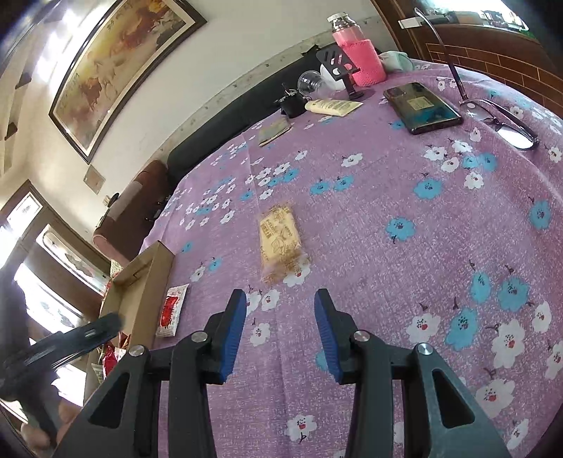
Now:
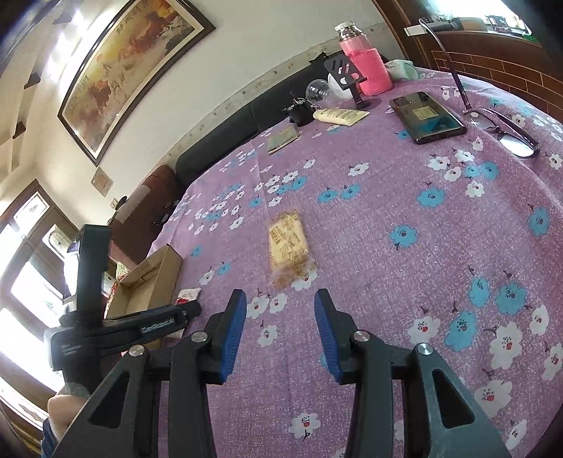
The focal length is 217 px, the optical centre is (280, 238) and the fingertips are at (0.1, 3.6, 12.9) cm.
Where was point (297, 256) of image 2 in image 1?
[289, 251]
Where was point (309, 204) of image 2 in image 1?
[301, 196]
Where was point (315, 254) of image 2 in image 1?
[308, 248]
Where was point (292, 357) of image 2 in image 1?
[285, 357]
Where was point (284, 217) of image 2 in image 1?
[275, 210]
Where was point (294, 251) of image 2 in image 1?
[286, 245]
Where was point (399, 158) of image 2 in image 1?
[394, 149]
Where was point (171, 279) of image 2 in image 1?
[162, 276]
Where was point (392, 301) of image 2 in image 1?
[389, 298]
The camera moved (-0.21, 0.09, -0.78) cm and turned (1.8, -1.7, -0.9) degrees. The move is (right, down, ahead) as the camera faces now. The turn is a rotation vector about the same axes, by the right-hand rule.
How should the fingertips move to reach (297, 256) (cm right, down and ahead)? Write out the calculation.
In image 1: (289, 251)
Lens distortion: small
Corrected for the turn = (289, 251) rotated by (-1.8, 1.7, 0.9) degrees = (295, 258)
Shift in x = 295 - 297 = -2 px, too small to triangulate
Estimated depth: about 18.7 cm
Right of the camera = (x - centre x) * depth / focal length = (297 - 280) * 18.7 / 217 = 1.5 cm
Down from the camera = (y - centre y) * depth / focal length = (256 - 238) * 18.7 / 217 = 1.6 cm
From the fingertips = (right, down, depth) - fingertips = (1.5, 1.6, 18.7) - (0.1, 3.6, 12.9) = (1.4, -2.0, 5.8) cm
If I closed now, would that point be between the fingertips? no
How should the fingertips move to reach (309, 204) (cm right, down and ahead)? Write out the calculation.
In image 1: (301, 196)
Lens distortion: small
Corrected for the turn = (301, 196) rotated by (-1.8, 1.7, 0.9) degrees = (308, 203)
Shift in x = 308 - 309 = -1 px, too small to triangulate
Estimated depth: about 24.8 cm
Right of the camera = (x - centre x) * depth / focal length = (309 - 280) * 24.8 / 217 = 3.3 cm
Down from the camera = (y - centre y) * depth / focal length = (204 - 238) * 24.8 / 217 = -3.9 cm
From the fingertips = (right, down, depth) - fingertips = (3.3, -3.9, 24.8) - (0.1, 3.6, 12.9) = (3.2, -7.5, 11.9) cm
If I closed now, would that point be between the fingertips? no
